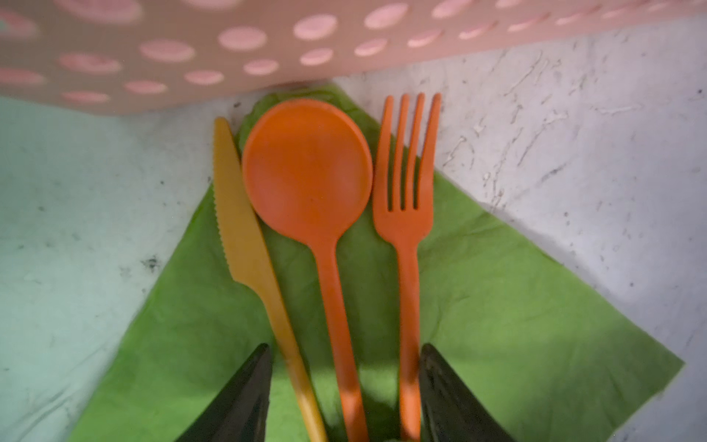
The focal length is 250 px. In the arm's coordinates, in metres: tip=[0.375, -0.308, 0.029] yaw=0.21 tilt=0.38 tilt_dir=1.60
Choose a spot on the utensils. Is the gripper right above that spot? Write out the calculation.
Utensils: at (331, 291)
Where the gripper would land: (344, 361)
Gap right in the picture ≈ -0.005 m
Gap up in the picture ≈ 0.027 m
Picture right, in the arm's axes = (cos(yaw), sin(yaw)) = (cos(0.21), sin(0.21)) = (0.978, 0.208)
Picture up, in the arm's axes = (-sin(yaw), cos(yaw)) = (-0.208, 0.978)
Move = gap right × picture right + gap up × picture up = -0.005 × (0.978, 0.208) + 0.027 × (-0.208, 0.978) = (-0.011, 0.025) m
New position = tip + move = (0.375, -0.308) + (-0.011, 0.025) = (0.364, -0.283) m
Length of the move = √((-0.011)² + 0.025²) = 0.027 m
Lined up (within 0.02 m)? 0.027 ≥ 0.02, so no
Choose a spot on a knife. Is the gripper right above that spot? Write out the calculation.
Knife: at (245, 237)
Where the gripper would land: (344, 361)
Gap right in the picture ≈ -0.035 m
Gap up in the picture ≈ 0.044 m
Picture right, in the arm's axes = (cos(yaw), sin(yaw)) = (cos(0.21), sin(0.21)) = (0.978, 0.208)
Picture up, in the arm's axes = (-sin(yaw), cos(yaw)) = (-0.208, 0.978)
Move = gap right × picture right + gap up × picture up = -0.035 × (0.978, 0.208) + 0.044 × (-0.208, 0.978) = (-0.043, 0.036) m
New position = tip + move = (0.375, -0.308) + (-0.043, 0.036) = (0.332, -0.272) m
Length of the move = √((-0.043)² + 0.036²) = 0.056 m
Lined up (within 0.02 m)? 0.056 ≥ 0.02, so no
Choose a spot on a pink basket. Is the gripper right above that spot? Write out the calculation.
Pink basket: at (191, 45)
Where the gripper would land: (344, 361)
Gap right in the picture ≈ -0.032 m
Gap up in the picture ≈ 0.086 m
Picture right, in the arm's axes = (cos(yaw), sin(yaw)) = (cos(0.21), sin(0.21)) = (0.978, 0.208)
Picture up, in the arm's axes = (-sin(yaw), cos(yaw)) = (-0.208, 0.978)
Move = gap right × picture right + gap up × picture up = -0.032 × (0.978, 0.208) + 0.086 × (-0.208, 0.978) = (-0.049, 0.077) m
New position = tip + move = (0.375, -0.308) + (-0.049, 0.077) = (0.326, -0.231) m
Length of the move = √((-0.049)² + 0.077²) = 0.091 m
Lined up (within 0.02 m)? 0.091 ≥ 0.02, so no
